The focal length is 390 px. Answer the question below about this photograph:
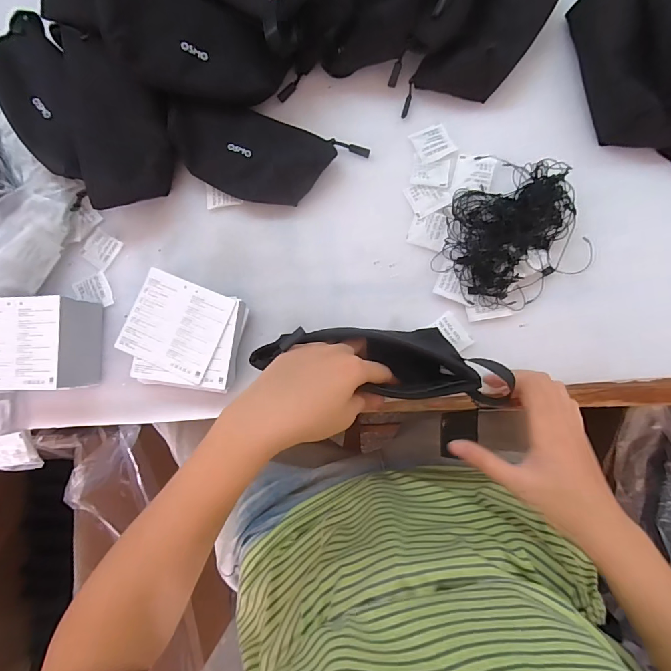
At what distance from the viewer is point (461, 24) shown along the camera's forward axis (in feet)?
1.329

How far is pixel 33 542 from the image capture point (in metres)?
0.981

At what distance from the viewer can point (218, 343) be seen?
0.392m

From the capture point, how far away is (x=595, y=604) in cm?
36.1

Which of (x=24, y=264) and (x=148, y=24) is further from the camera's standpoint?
(x=24, y=264)

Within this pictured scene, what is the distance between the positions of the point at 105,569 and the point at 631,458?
612 mm

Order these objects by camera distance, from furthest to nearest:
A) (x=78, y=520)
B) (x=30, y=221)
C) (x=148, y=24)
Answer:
(x=78, y=520), (x=30, y=221), (x=148, y=24)

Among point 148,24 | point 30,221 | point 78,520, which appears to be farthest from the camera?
point 78,520

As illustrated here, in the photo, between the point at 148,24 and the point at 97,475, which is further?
the point at 97,475

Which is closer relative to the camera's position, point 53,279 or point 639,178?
point 639,178

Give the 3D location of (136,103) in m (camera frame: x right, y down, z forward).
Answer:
(-0.200, -0.233, 0.396)

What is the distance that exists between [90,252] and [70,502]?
38.2 cm

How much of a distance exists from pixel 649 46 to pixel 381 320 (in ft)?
1.173

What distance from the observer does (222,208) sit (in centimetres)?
43.5

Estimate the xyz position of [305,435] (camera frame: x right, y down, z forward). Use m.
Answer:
(-0.021, 0.070, 0.276)

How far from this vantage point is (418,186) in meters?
0.417

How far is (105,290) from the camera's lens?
0.444m

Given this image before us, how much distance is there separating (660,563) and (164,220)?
550mm

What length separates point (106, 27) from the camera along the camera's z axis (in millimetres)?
359

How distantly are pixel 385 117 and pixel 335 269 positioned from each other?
0.180m

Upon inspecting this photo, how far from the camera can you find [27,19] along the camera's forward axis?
1.438 feet

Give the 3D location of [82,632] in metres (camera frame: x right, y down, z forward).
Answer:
(-0.168, 0.197, 0.261)

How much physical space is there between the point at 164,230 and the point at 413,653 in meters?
0.448
